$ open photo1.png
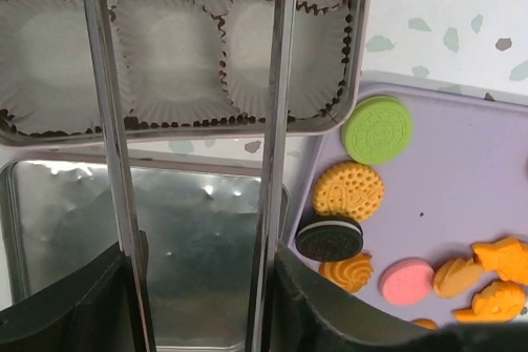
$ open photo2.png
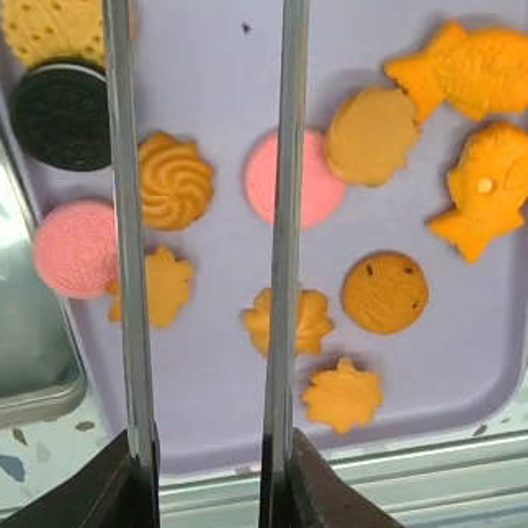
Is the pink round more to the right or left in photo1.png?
right
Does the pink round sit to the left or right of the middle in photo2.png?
left
